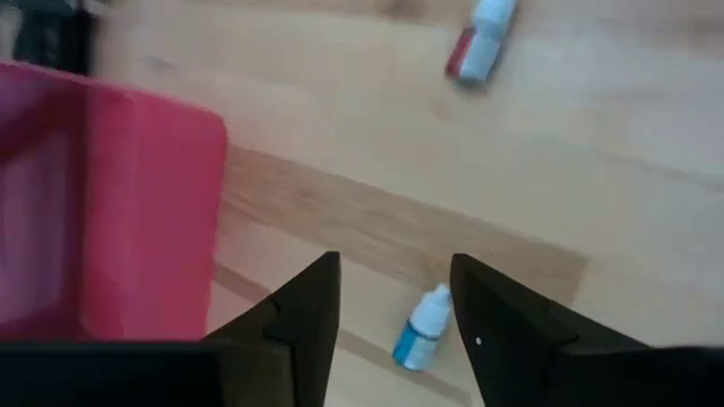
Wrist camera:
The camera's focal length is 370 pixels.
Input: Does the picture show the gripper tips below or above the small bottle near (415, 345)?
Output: Above.
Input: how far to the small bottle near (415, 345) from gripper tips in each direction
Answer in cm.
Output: 1.6 centimetres to the right / 7.7 centimetres down / 5.5 centimetres forward.
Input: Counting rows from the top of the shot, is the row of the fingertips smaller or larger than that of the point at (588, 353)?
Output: Smaller.
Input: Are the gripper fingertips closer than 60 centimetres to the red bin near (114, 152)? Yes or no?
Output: Yes.
